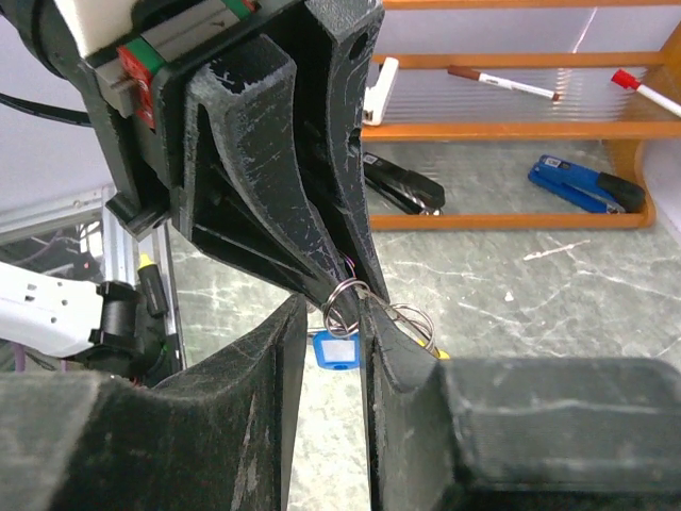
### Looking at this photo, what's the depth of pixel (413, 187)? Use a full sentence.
The depth of pixel (413, 187) is 0.587 m.

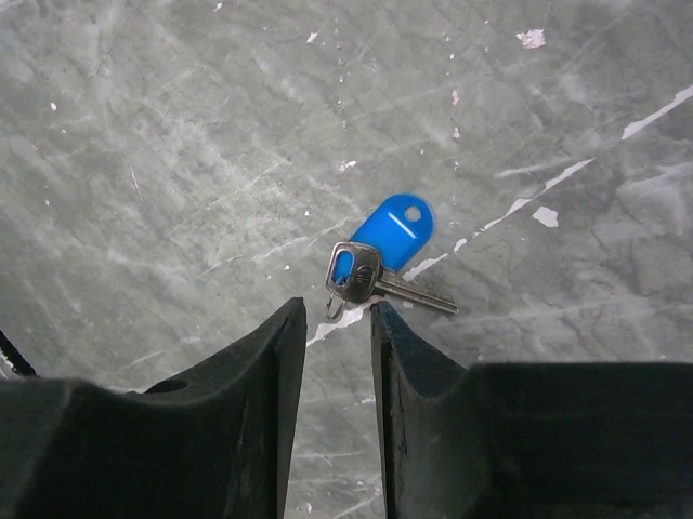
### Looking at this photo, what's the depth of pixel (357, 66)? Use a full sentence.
The depth of pixel (357, 66) is 0.152 m.

